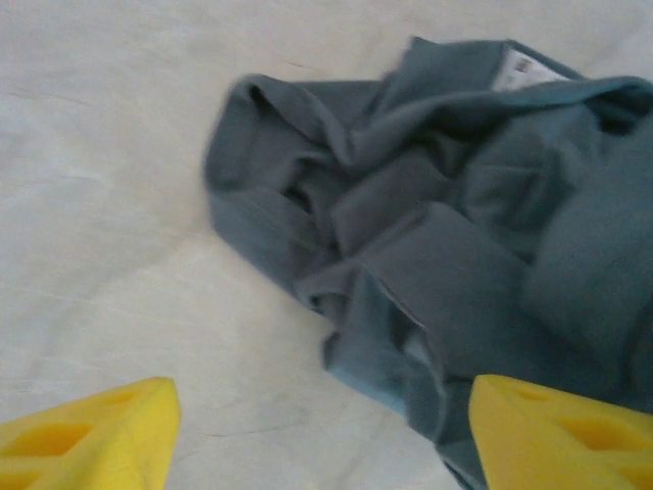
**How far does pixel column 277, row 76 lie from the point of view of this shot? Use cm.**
28.6 cm

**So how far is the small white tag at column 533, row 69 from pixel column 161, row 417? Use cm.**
28.6 cm

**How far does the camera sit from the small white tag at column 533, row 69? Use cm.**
25.7 cm

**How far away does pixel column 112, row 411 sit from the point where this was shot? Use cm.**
7.3 cm

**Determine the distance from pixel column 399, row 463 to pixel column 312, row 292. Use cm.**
12.7 cm

